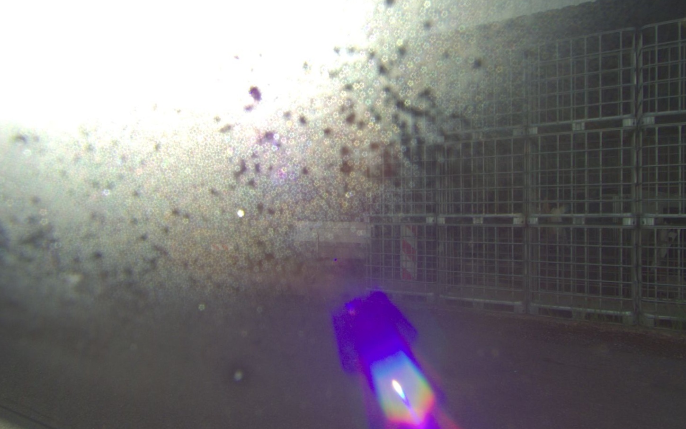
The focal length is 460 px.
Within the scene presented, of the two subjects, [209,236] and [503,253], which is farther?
[209,236]

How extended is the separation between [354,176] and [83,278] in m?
15.5

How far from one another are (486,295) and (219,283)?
15.9ft

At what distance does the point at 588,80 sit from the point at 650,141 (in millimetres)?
1209

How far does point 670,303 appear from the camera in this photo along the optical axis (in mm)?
6767

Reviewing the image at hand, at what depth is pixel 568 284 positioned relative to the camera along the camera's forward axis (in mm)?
7136

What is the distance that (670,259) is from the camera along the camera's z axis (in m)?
6.81

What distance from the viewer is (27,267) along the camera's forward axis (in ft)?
37.6

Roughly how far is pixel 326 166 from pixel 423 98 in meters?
16.7

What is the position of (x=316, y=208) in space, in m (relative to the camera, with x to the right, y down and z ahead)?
(-0.82, -0.17, 13.68)

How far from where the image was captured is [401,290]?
7490 mm

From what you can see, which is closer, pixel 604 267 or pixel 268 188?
pixel 604 267

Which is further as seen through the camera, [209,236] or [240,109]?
[240,109]

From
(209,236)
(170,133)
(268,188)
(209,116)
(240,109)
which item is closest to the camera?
(209,236)

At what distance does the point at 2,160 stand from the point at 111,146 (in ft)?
40.5

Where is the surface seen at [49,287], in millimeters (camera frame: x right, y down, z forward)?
(-5719, 1363, 8653)

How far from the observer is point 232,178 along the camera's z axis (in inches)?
529

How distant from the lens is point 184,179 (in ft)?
40.6

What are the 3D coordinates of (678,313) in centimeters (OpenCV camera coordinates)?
(409, 117, 606)

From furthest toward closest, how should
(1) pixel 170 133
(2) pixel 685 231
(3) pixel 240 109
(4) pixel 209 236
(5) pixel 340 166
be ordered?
(5) pixel 340 166 > (1) pixel 170 133 > (3) pixel 240 109 > (4) pixel 209 236 > (2) pixel 685 231

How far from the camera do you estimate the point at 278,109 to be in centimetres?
1659

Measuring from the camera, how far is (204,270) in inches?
429

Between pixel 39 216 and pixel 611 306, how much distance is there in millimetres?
20526
